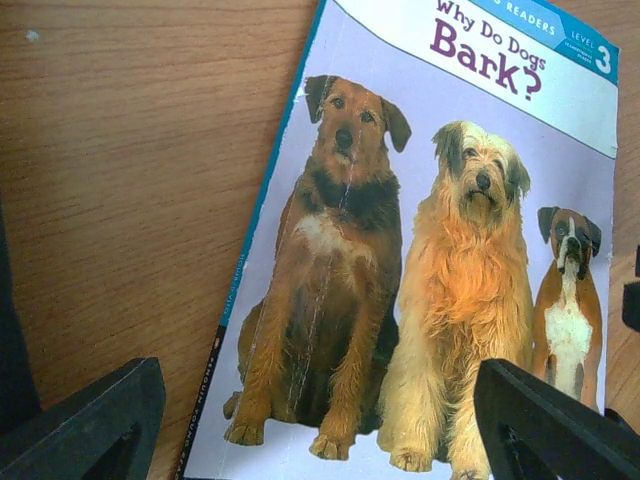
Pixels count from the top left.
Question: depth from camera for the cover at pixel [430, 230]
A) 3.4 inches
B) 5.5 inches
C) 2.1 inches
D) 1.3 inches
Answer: B

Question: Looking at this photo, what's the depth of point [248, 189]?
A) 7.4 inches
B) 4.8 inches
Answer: B

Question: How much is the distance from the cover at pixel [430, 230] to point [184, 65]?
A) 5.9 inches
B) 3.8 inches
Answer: B

